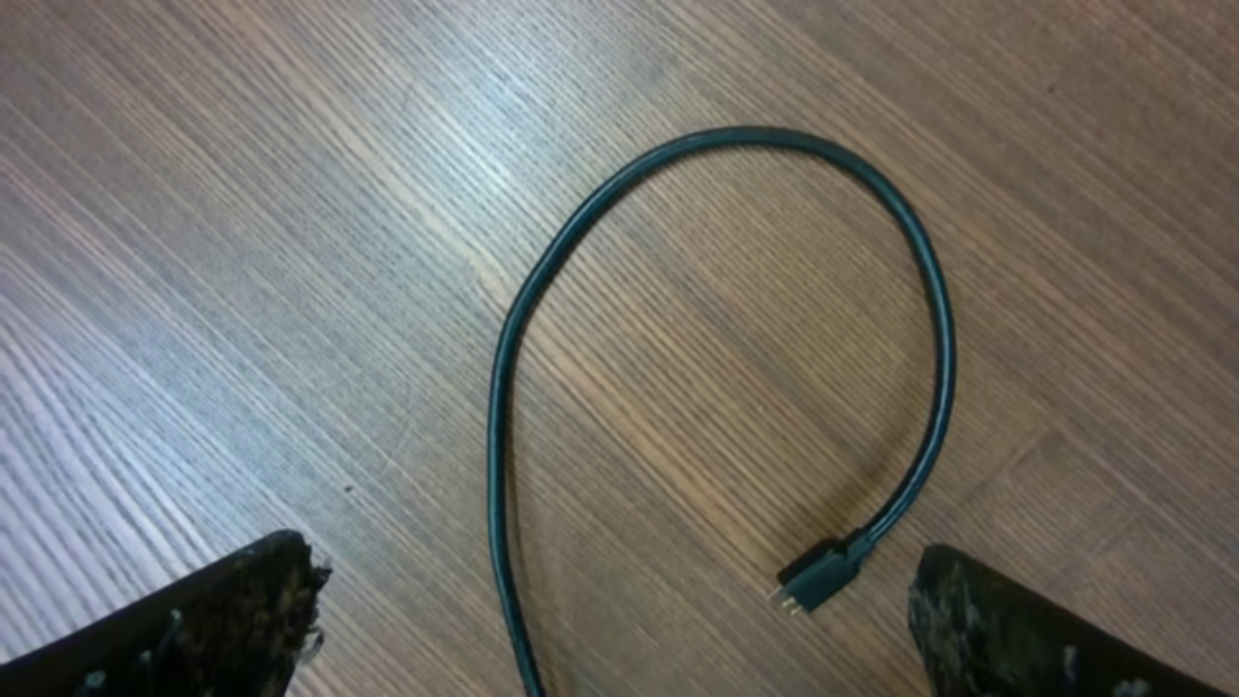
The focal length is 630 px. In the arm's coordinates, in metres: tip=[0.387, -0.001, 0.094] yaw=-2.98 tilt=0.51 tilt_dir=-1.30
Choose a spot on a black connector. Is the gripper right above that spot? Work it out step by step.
Black connector: pixel (823, 570)
Spot straight below the gripper: (636, 474)
Gap right in the picture ≈ 0.057 m
Gap up in the picture ≈ -0.028 m
Picture right, in the arm's axes = (cos(yaw), sin(yaw)) = (cos(-2.98), sin(-2.98)) = (-0.987, -0.161)
Picture up, in the arm's axes = (-sin(yaw), cos(yaw)) = (0.161, -0.987)
Move = gap right · picture right + gap up · picture up = 0.057 · (-0.987, -0.161) + (-0.028) · (0.161, -0.987) = (-0.061, 0.018) m
Target = tip + move = (0.387, -0.001) + (-0.061, 0.018) = (0.326, 0.017) m
Length of the move = √((-0.061)² + 0.018²) = 0.064 m
Lined up (within 0.02 m)? 0.064 ≥ 0.02, so no
